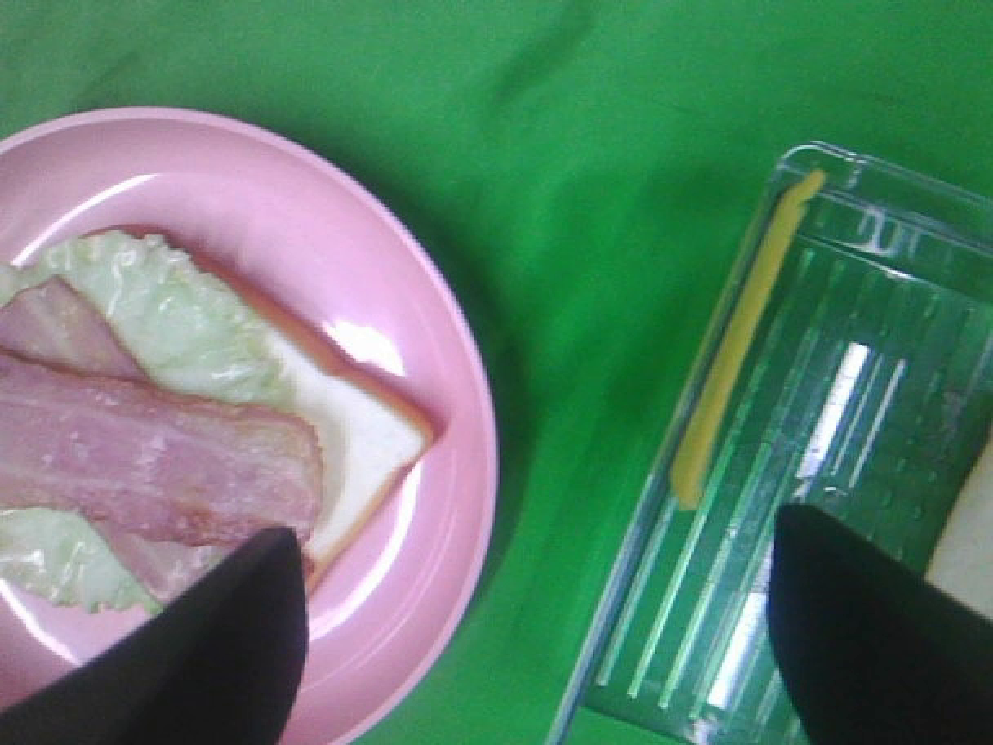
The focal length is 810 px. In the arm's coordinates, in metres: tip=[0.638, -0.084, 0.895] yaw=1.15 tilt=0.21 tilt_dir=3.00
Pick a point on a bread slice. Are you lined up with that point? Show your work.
Bread slice: pixel (988, 559)
Spot straight below the gripper: (538, 378)
Error right in the picture ≈ 0.141 m
Error up in the picture ≈ -0.051 m
Picture right, in the arm's axes = (cos(yaw), sin(yaw)) = (cos(1.15), sin(1.15)) = (0.408, 0.913)
Picture up, in the arm's axes = (-sin(yaw), cos(yaw)) = (-0.913, 0.408)
Move = error right · picture right + error up · picture up = 0.141 · (0.408, 0.913) + (-0.051) · (-0.913, 0.408) = (0.104, 0.108) m
New position = tip + move = (0.638, -0.084) + (0.104, 0.108) = (0.742, 0.024) m
Distance to move = √(0.104² + 0.108²) = 0.150 m
Lined up (within 0.02 m)? 0.150 ≥ 0.02, so no
